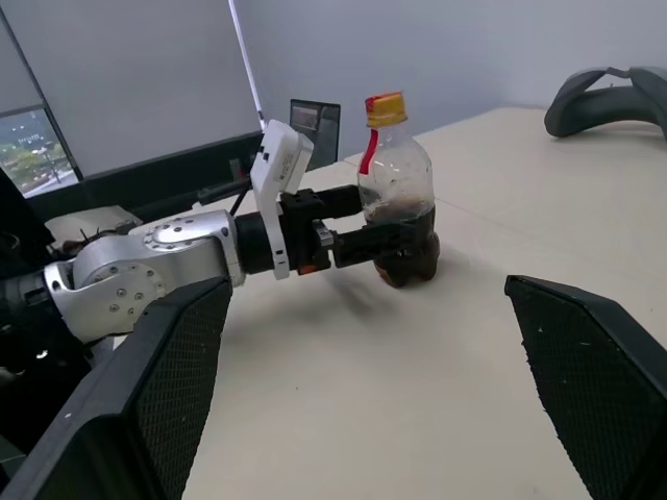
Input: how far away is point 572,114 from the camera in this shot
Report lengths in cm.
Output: ~60.4 centimeters.
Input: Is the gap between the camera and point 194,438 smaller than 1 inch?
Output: No.
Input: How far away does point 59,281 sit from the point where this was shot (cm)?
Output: ~26.1 centimeters.
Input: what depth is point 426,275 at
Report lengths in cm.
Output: ~36.6 centimeters.
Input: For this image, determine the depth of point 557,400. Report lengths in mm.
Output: ~81 millimeters.
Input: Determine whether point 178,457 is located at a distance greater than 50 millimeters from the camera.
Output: Yes.
